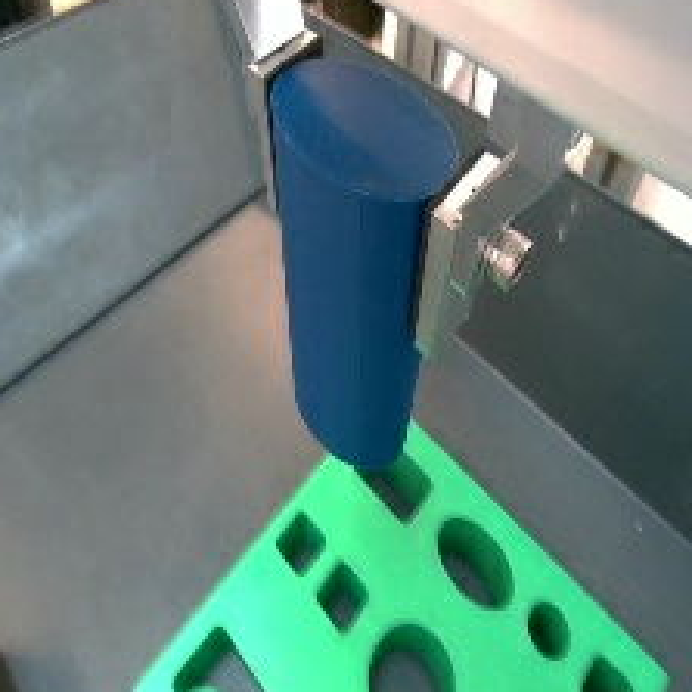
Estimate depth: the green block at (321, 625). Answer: 305 mm
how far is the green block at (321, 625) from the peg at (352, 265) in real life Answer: 235 mm
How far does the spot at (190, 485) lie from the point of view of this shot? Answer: 404 mm
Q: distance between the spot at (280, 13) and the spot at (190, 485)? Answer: 334 mm
